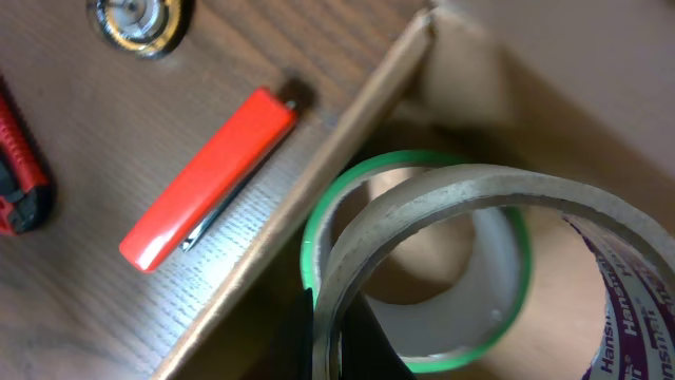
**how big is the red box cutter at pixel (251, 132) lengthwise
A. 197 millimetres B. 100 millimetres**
B

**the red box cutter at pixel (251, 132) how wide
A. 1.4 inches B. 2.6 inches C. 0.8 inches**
C

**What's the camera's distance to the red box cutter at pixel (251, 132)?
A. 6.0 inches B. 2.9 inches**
A

